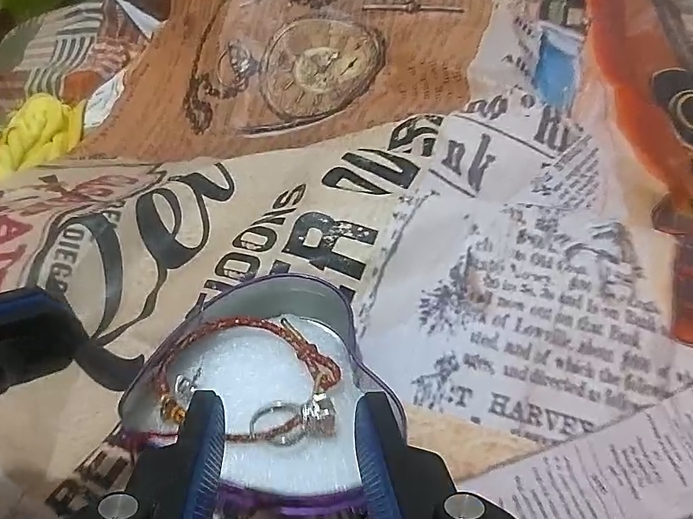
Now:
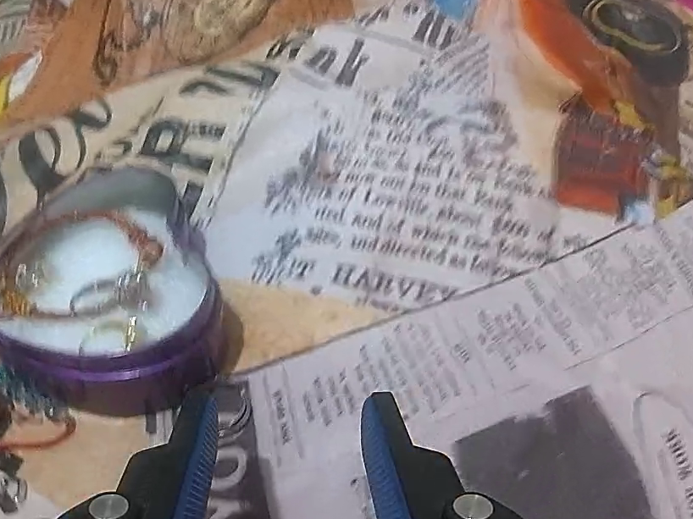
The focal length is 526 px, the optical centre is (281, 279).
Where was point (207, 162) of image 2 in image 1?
[359, 267]
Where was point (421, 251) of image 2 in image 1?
[564, 384]
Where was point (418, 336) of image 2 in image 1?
[562, 467]
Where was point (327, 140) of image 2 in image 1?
[477, 258]
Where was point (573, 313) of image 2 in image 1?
[683, 447]
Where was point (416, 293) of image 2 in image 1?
[561, 425]
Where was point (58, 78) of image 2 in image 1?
[143, 113]
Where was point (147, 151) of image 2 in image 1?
[295, 246]
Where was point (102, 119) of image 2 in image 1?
[225, 190]
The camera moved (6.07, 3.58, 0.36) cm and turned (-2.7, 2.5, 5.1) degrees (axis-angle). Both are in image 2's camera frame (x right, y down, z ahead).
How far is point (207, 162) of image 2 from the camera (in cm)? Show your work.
Same point in image 1: (359, 267)
Lens distortion: small
Corrected for the turn = (359, 267) rotated by (2.7, -2.5, -5.1) degrees = (333, 236)
Shift in x = 333 - 207 = 126 px
Pixels from centre = 333 - 281 = 52 px
Depth = (focal length × move right - pixels from centre × move ahead) / shift = (526 × 6.07 - 52 × 0.36) / 126 = (3192.82 - 18.72) / 126 = 3174.1 / 126 = 25.2 cm
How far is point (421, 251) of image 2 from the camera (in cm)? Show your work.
Same point in image 1: (564, 384)
Lens distortion: too large to triangulate
Depth ≈ 20.1 cm
